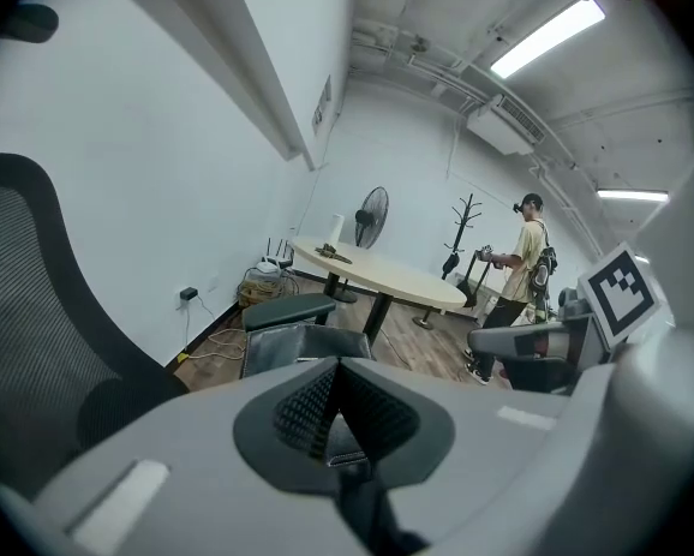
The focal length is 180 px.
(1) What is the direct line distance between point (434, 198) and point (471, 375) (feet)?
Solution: 7.1
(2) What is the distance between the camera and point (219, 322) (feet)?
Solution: 3.4
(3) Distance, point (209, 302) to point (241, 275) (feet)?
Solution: 1.3
